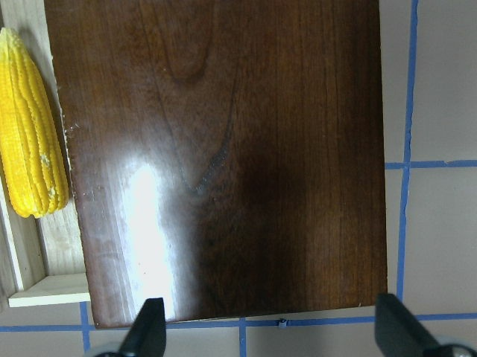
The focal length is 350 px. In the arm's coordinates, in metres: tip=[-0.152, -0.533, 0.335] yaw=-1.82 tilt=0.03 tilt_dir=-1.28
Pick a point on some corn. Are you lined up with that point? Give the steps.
Corn: pixel (35, 175)
Going straight down, the gripper lands at: (253, 231)
Offset right in the image ≈ -0.211 m
Offset up in the image ≈ 0.047 m
Image right, in the arm's axes = (cos(yaw), sin(yaw)) = (cos(-1.82), sin(-1.82)) = (-0.247, -0.969)
Image up, in the arm's axes = (-sin(yaw), cos(yaw)) = (0.969, -0.247)
Move = offset right * image right + offset up * image up = -0.211 * (-0.247, -0.969) + 0.047 * (0.969, -0.247) = (0.098, 0.193) m
New position = tip + move = (-0.152, -0.533) + (0.098, 0.193) = (-0.054, -0.340) m
Distance to move = sqrt(0.098^2 + 0.193^2) = 0.216 m
Lined up (within 0.02 m)? 0.216 >= 0.02, so no
